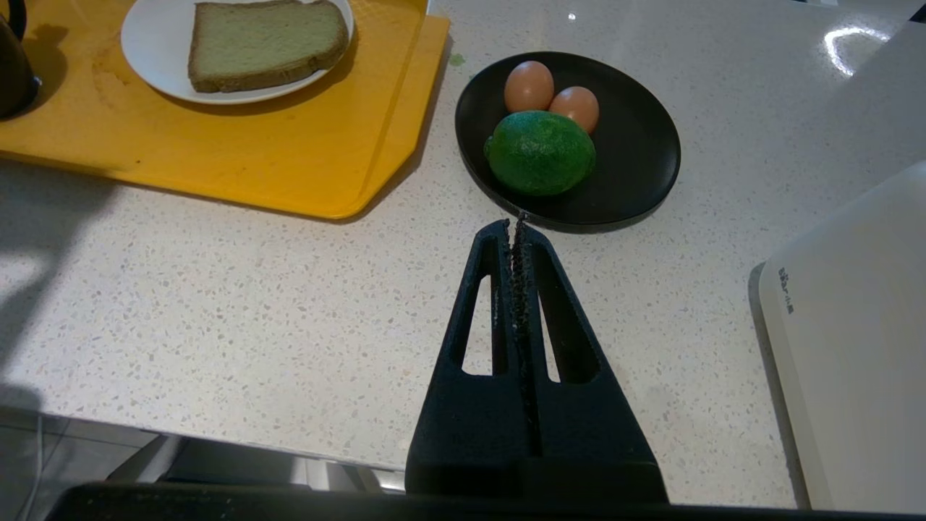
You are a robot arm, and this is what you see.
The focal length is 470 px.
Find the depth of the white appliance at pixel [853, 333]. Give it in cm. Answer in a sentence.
The distance from the camera to the white appliance at pixel [853, 333] is 26.9cm.

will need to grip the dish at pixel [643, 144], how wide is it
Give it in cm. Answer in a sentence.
Edge to edge, the dish at pixel [643, 144] spans 20.0cm.

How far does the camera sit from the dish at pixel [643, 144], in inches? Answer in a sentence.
The distance from the camera to the dish at pixel [643, 144] is 16.7in.

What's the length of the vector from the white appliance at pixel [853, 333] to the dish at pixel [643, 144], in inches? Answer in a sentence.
Measured point to point, the white appliance at pixel [853, 333] and the dish at pixel [643, 144] are 8.8in apart.

